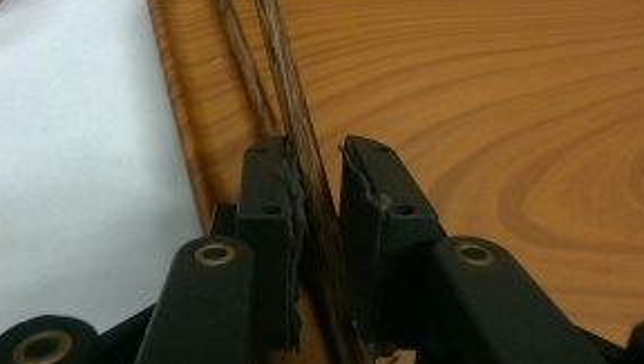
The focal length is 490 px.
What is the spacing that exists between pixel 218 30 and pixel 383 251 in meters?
0.10

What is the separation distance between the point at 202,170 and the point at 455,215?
0.07 m

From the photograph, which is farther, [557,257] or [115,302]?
[557,257]

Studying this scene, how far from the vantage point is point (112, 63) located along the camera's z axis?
0.14 meters

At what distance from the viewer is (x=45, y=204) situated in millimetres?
115

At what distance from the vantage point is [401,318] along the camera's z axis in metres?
0.08

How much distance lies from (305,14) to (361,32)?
19mm

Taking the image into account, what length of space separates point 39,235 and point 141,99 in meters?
0.05

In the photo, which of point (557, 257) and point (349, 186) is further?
point (557, 257)

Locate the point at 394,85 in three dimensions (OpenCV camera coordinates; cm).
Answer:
(2.2, -3.0, 15.1)

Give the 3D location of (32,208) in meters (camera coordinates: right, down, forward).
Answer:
(-0.072, 0.007, 0.114)

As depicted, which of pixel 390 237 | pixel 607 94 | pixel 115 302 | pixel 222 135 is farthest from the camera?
pixel 607 94

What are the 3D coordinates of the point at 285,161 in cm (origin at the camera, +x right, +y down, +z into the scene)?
(-0.7, -0.4, 9.2)

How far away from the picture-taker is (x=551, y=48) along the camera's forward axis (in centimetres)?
17.4

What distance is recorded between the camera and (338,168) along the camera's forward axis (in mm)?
127

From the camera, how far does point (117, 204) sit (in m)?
0.12

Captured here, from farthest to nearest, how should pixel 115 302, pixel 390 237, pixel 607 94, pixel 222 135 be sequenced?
pixel 607 94 → pixel 222 135 → pixel 115 302 → pixel 390 237

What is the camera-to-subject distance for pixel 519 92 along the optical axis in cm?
16.1

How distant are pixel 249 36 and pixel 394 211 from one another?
0.09 meters

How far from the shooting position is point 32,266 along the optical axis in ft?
0.35

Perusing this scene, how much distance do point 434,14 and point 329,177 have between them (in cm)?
8.3

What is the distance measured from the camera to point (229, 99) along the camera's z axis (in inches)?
5.37
